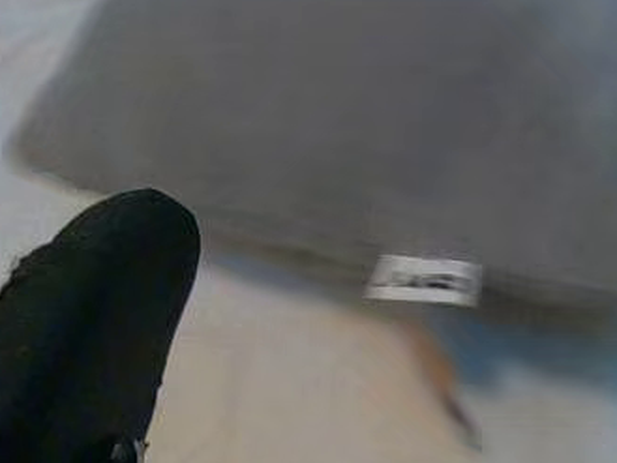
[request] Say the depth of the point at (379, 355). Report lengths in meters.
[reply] 0.288 metres
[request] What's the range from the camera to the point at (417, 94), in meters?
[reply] 0.205 metres
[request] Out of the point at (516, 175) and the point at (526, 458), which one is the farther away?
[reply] the point at (526, 458)
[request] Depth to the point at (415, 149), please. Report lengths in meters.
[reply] 0.208 metres
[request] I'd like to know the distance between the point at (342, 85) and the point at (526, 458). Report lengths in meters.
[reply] 0.138 metres
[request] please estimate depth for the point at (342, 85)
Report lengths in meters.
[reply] 0.213 metres
